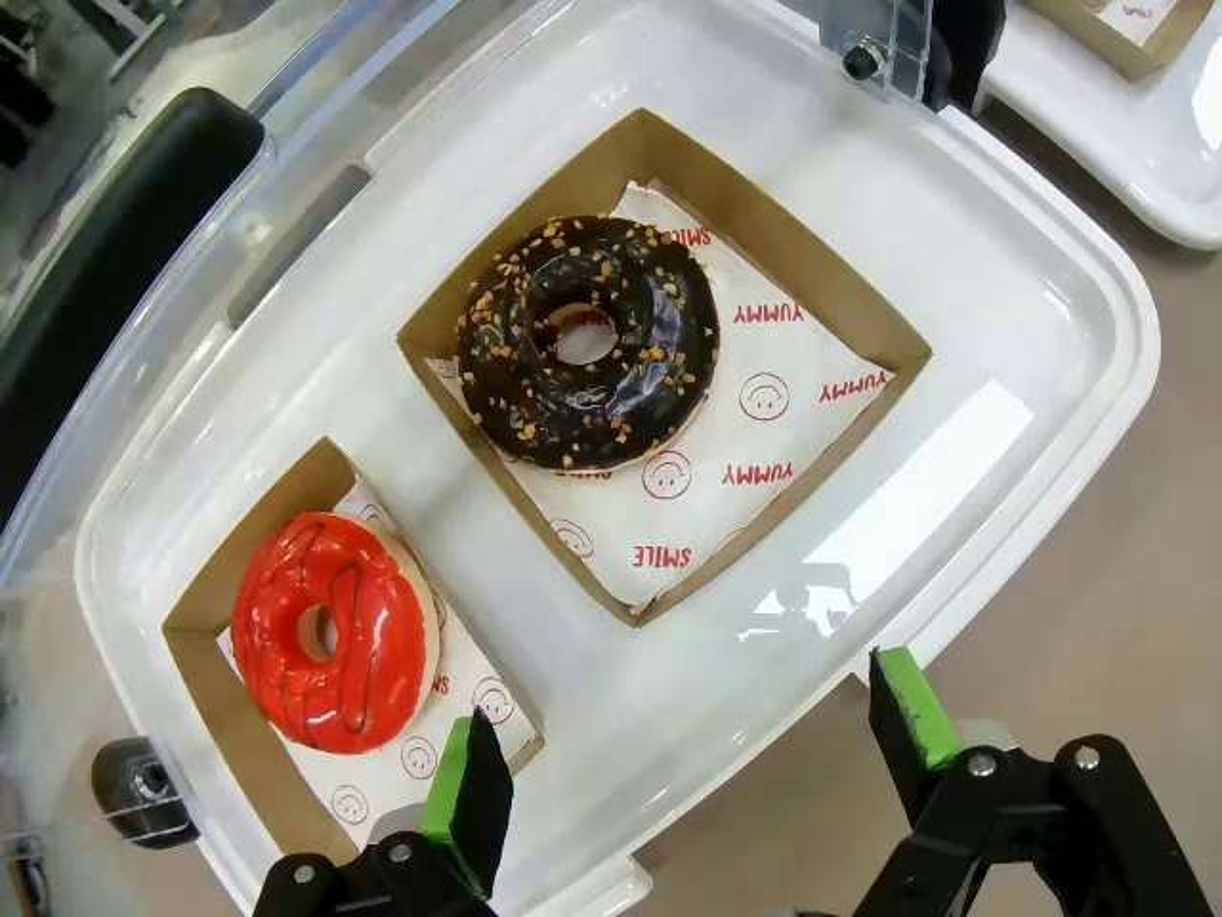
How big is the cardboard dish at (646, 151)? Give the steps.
Real size ≈ 14.3 cm
Opposite edges: (508, 218), (795, 505)
Apparent size = sqrt((795 - 508)^2 + (505 - 218)^2) = 406 px
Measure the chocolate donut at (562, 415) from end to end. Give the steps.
Real size ≈ 8.6 cm
Opposite edges: (461, 342), (716, 342)
Apparent size = 716 - 461 = 255 px
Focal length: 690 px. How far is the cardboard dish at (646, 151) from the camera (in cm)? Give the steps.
Distance = focal length * real size / apparent size = 690 * 14.3 / 406 = 24.3 cm
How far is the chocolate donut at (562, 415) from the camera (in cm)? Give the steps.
Distance = focal length * real size / apparent size = 690 * 8.6 / 255 = 23.3 cm
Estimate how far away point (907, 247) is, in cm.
23.1
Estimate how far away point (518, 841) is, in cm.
23.5
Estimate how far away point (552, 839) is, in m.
0.230
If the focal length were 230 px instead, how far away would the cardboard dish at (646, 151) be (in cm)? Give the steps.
Distance = focal length * real size / apparent size = 230 * 14.3 / 406 = 8.1 cm
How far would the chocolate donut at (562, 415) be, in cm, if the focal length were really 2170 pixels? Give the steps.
Distance = focal length * real size / apparent size = 2170 * 8.6 / 255 = 73.2 cm
